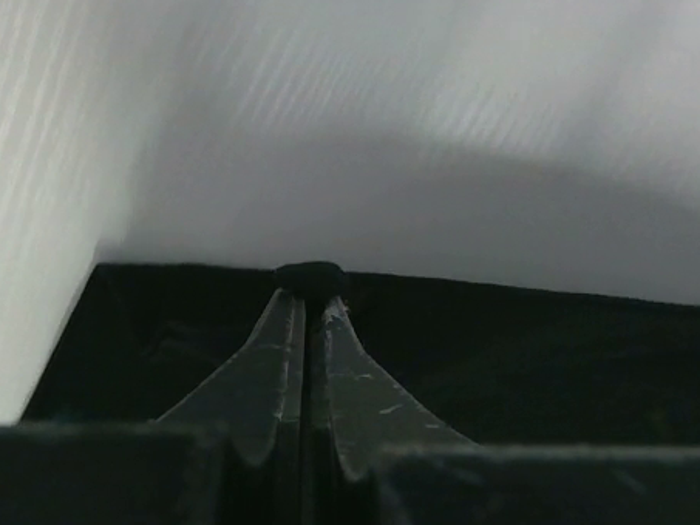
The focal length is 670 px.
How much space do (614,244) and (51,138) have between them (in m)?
0.185

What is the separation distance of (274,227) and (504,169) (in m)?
0.076

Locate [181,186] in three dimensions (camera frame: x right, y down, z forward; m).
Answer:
(-0.052, -0.023, 0.200)

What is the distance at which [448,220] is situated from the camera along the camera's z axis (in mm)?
219

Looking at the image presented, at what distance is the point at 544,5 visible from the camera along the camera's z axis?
0.194 meters

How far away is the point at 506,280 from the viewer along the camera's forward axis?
0.233 m

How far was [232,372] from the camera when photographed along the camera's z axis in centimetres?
9.6

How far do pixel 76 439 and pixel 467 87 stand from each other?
0.610 feet

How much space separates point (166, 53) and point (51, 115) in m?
0.038

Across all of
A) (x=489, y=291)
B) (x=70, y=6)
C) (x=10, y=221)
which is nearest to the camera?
(x=70, y=6)

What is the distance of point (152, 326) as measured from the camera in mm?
215

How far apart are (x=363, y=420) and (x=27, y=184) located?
0.508ft

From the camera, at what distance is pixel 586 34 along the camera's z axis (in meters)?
0.200

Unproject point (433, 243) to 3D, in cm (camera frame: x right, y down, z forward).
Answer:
(2.7, -0.7, 22.2)

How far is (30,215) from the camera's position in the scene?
19.6 cm

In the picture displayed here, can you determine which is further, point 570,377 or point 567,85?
point 570,377

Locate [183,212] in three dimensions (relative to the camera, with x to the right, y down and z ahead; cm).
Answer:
(-5.2, -1.6, 20.4)

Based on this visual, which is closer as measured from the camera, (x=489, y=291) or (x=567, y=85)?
(x=567, y=85)

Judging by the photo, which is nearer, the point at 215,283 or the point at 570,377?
the point at 215,283

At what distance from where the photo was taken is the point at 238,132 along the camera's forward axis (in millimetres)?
196

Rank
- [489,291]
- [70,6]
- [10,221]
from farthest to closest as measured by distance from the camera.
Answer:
1. [489,291]
2. [10,221]
3. [70,6]

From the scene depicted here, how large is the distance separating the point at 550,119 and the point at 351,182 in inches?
2.56

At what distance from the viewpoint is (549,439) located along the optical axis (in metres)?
0.254
